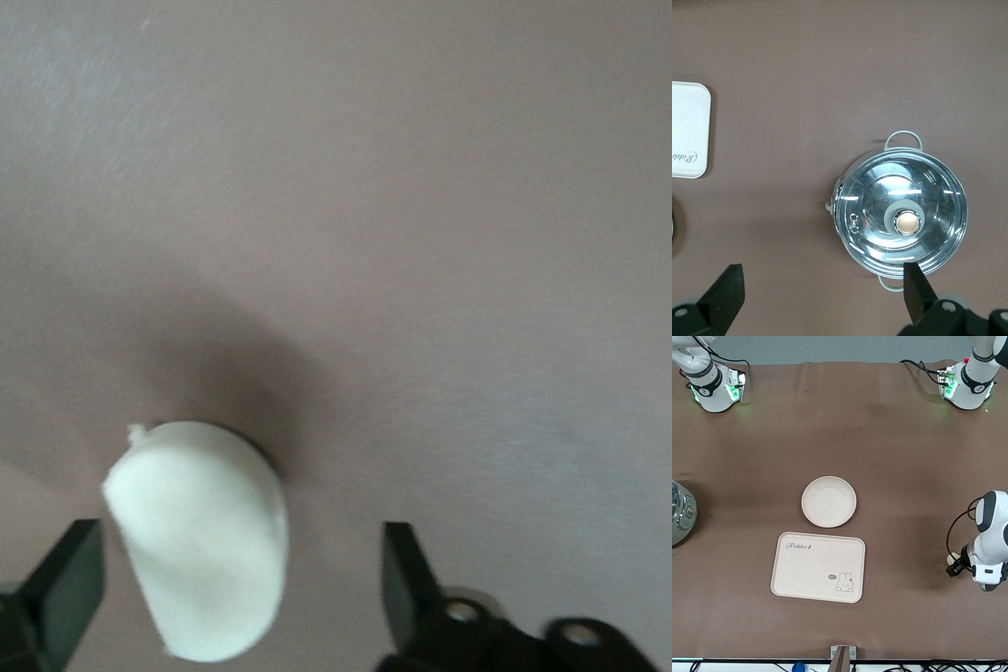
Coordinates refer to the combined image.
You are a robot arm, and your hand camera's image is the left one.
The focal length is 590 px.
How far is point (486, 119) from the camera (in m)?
0.170
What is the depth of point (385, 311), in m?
0.179
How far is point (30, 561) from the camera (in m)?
0.188
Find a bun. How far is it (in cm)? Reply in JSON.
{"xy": [201, 537], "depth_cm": 15.8}
